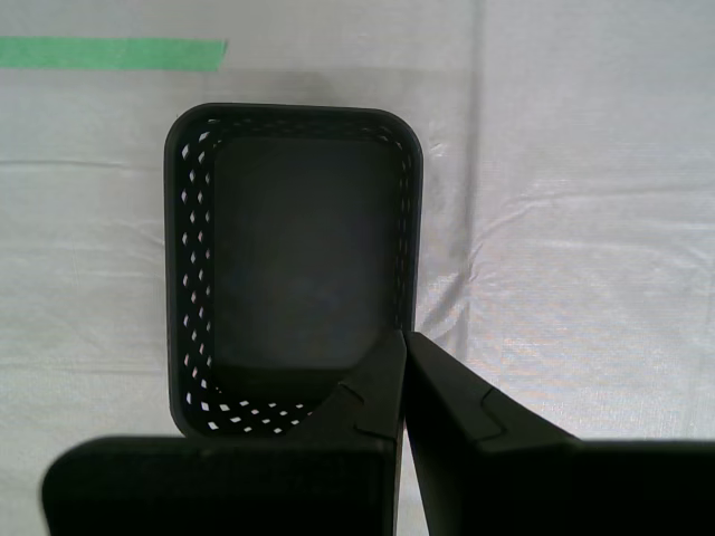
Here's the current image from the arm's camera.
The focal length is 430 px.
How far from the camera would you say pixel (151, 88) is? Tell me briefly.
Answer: Approximately 0.275 m.
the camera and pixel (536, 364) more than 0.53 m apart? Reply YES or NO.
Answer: NO.
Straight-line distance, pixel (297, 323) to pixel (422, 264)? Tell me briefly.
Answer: Looks like 0.094 m.
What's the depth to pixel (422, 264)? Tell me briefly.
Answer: Around 0.292 m.
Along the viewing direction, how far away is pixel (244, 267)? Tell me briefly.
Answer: Its depth is about 0.292 m.
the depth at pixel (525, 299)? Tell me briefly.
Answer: 0.296 m from the camera.
